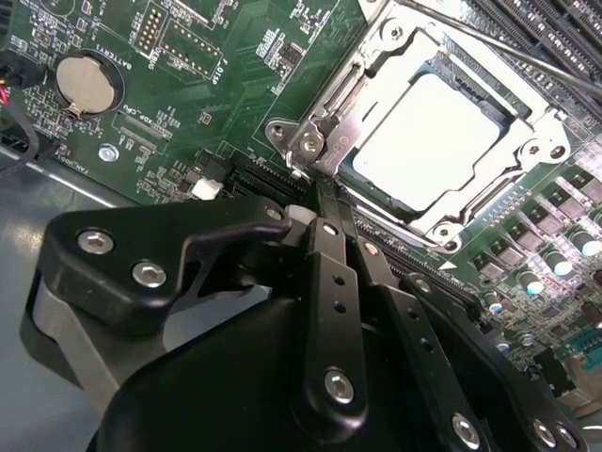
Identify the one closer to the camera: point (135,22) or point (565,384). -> Point (135,22)
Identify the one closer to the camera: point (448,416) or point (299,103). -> Point (448,416)
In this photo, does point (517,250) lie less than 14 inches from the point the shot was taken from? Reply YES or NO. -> YES
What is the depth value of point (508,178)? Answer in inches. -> 5.8 inches
